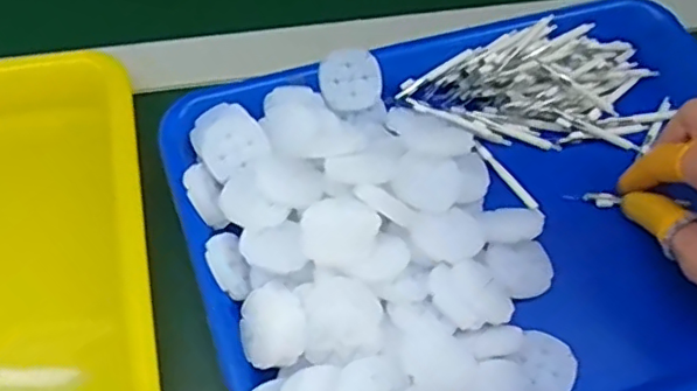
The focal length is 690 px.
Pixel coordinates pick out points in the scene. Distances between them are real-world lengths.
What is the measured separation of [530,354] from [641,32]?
227mm

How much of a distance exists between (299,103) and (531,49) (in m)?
0.144

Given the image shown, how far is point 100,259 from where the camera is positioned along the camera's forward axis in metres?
0.352

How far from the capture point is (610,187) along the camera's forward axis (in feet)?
1.319

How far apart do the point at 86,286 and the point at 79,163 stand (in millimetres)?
78

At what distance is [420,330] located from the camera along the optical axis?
325 millimetres

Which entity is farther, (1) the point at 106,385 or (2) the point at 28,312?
(2) the point at 28,312

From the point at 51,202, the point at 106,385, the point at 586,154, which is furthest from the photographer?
the point at 586,154

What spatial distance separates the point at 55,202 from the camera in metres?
0.374

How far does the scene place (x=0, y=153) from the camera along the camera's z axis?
15.52 inches

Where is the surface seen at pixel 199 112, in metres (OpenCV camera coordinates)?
(-0.086, -0.047, 0.397)

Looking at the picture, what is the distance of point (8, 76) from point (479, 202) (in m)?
0.288

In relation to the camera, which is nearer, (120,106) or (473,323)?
(473,323)

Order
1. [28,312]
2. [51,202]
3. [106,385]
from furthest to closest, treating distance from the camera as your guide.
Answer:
[51,202] > [28,312] > [106,385]

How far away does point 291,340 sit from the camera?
317 mm

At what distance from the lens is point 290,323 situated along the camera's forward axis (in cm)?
31.7

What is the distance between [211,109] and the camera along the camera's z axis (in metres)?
0.400

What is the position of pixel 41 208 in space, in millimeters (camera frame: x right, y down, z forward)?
(-169, 7, 374)

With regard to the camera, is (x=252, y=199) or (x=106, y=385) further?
(x=252, y=199)

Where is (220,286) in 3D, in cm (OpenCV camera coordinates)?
(-6.4, 4.5, 33.6)

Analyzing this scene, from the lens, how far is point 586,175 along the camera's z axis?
1.340ft

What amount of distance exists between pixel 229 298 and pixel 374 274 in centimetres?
7.2

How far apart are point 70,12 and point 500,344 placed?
0.872 metres
